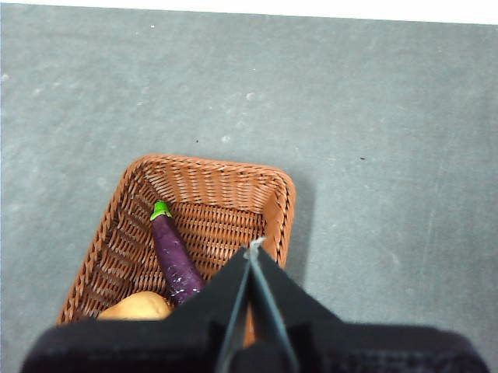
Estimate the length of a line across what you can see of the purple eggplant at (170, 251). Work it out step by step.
True span ≈ 3.1 cm
Edge pixels: (157, 258), (185, 245)
Apparent span = √((185 − 157)² + (258 − 245)²) = 31 px
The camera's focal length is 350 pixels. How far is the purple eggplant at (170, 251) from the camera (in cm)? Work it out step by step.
Depth = focal length × true span / apparent span = 350 × 3.1 / 31 = 35.0 cm
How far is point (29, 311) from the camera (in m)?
0.386
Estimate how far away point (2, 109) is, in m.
0.549
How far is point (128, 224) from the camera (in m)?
0.383
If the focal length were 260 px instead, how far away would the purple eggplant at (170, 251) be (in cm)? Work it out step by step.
Depth = focal length × true span / apparent span = 260 × 3.1 / 31 = 26.0 cm
